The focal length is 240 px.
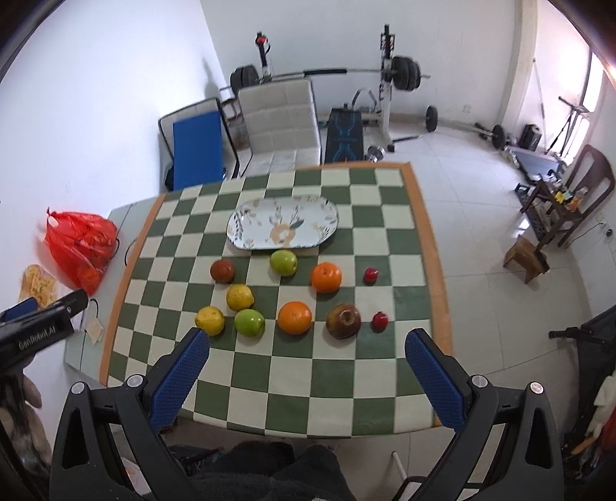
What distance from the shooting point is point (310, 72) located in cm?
142.4

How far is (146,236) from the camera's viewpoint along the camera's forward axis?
0.661 m

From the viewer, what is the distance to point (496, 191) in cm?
148.6

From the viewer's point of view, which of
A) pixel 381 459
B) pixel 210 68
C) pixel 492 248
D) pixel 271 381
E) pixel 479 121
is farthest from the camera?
pixel 479 121

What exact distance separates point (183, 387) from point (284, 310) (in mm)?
361

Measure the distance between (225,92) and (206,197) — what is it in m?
1.852

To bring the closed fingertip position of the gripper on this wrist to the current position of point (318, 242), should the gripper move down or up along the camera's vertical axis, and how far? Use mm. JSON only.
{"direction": "up", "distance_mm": 79}

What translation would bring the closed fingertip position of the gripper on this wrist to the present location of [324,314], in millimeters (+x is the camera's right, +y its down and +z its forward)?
(36, 70, 341)

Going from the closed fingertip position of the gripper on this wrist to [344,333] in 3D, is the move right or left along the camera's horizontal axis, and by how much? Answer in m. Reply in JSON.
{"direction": "right", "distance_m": 0.068}

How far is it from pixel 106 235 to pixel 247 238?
56.2 cm

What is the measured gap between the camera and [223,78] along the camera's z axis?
5.569ft

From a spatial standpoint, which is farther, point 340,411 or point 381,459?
point 381,459

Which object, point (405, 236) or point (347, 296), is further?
point (405, 236)

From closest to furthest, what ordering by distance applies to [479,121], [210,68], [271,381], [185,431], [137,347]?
[271,381], [137,347], [185,431], [210,68], [479,121]

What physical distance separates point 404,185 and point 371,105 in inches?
72.59

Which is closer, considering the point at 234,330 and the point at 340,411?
the point at 340,411

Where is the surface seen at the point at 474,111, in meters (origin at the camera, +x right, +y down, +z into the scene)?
(1.880, -1.667, 1.738)

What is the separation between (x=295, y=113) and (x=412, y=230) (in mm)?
934

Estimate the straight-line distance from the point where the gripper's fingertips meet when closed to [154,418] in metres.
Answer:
0.092

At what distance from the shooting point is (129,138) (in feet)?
2.750

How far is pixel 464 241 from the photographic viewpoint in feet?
4.303

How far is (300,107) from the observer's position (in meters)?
1.042

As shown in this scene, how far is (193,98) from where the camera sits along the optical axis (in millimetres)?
1323

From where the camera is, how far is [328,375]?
1.342 feet

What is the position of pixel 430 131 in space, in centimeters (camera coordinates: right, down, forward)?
(128.7, -134.4, 194.0)

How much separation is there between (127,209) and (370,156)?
5.332 ft

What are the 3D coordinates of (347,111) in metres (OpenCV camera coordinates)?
(0.370, -1.348, 1.813)
